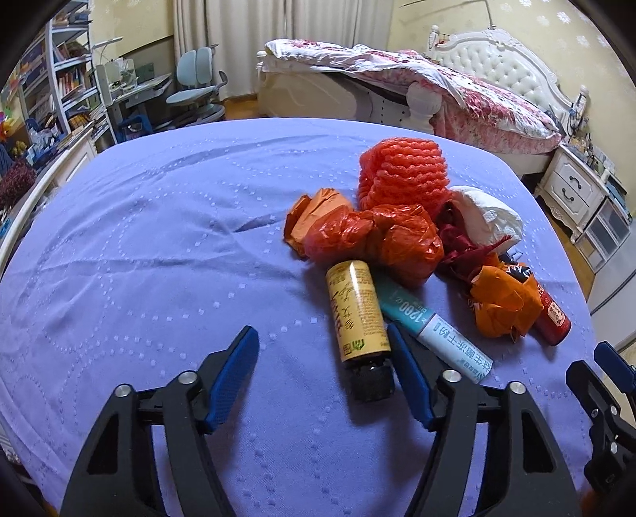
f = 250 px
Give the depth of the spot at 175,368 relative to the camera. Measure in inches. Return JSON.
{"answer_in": 4.2}
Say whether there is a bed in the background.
Yes, there is a bed with a white tufted headboard in the background.
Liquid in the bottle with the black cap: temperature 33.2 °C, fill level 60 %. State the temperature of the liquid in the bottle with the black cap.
The liquid in the bottle is at 33.2 °C.
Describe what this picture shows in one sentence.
Black gripper fingers with blue tips reach over a purple-covered round table holding a yellow-labelled bottle, a teal and white tube and a heap of crumpled coloured items, with a bedroom behind.
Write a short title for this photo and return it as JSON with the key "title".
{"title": "Robot Gripper Facing a Pile of Small Items in a Bedroom"}
